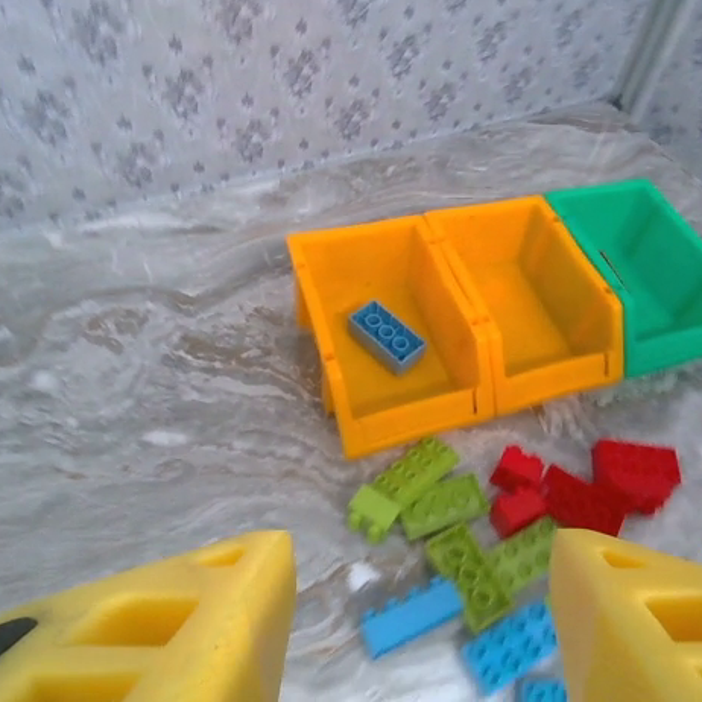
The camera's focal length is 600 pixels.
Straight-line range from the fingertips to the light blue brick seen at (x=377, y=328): 0.418m.
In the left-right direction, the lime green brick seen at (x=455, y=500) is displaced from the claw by 0.026m to the right.
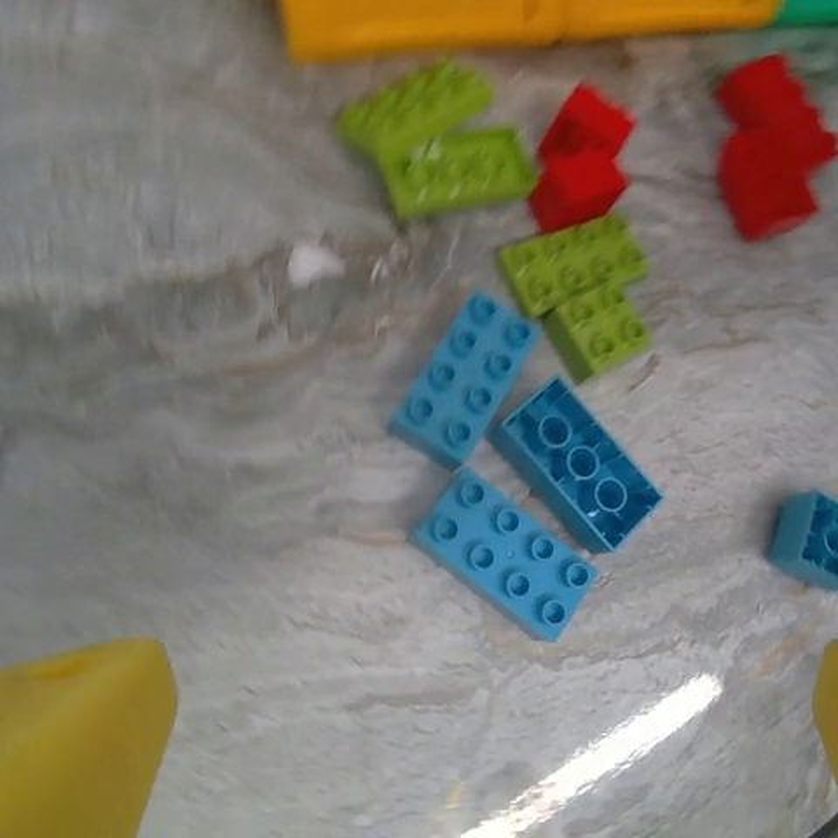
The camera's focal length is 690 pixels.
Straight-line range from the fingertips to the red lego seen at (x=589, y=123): 0.259m.
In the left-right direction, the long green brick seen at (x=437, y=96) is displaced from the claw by 0.023m to the left.
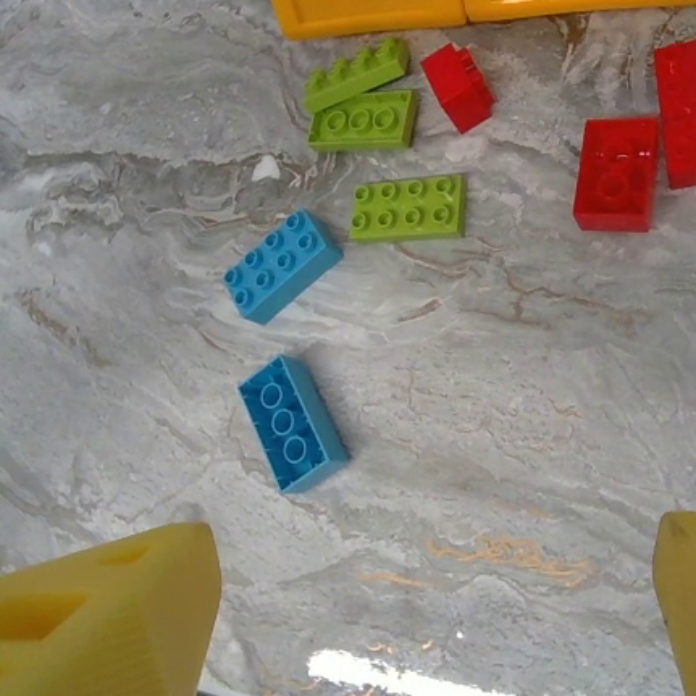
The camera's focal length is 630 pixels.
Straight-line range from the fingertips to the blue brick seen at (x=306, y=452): 0.226m.
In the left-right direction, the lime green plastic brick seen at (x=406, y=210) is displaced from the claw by 0.012m to the left.
